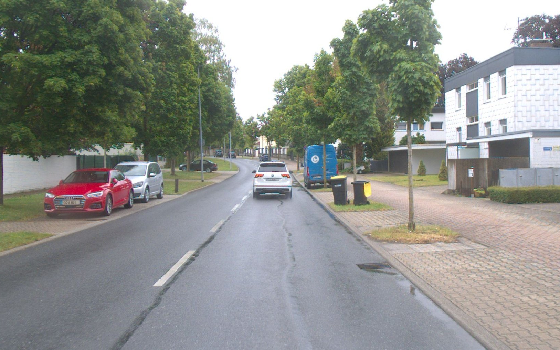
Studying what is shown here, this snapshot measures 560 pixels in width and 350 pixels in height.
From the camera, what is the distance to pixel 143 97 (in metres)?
18.8

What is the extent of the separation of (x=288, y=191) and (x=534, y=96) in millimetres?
15629

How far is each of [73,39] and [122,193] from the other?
490cm

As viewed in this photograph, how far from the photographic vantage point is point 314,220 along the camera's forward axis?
15.9 metres

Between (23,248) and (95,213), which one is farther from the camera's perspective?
(95,213)

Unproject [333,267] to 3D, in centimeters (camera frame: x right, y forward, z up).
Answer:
(83, 861, -136)

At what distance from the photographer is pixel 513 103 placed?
3100 cm

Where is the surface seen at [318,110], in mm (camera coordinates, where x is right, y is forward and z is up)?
(2175, 30831, 3404)

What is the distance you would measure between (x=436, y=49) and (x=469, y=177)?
12.5m

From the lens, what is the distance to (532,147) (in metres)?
23.1

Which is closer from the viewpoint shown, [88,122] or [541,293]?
[541,293]

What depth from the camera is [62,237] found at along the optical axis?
12135mm

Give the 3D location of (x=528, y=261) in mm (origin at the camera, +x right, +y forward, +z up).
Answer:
(3722, 8296, -1240)

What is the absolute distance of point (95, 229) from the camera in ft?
45.2

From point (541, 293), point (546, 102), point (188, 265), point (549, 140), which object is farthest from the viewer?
point (546, 102)

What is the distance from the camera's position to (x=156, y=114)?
40034 mm

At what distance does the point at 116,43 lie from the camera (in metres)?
17.5

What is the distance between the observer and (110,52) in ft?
57.5

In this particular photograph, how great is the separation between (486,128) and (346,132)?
18.4 m

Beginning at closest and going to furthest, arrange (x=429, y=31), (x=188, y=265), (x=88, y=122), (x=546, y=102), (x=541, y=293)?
1. (x=541, y=293)
2. (x=188, y=265)
3. (x=429, y=31)
4. (x=88, y=122)
5. (x=546, y=102)

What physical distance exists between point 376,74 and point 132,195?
1114cm

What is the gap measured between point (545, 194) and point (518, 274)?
460 inches

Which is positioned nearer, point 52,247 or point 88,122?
point 52,247
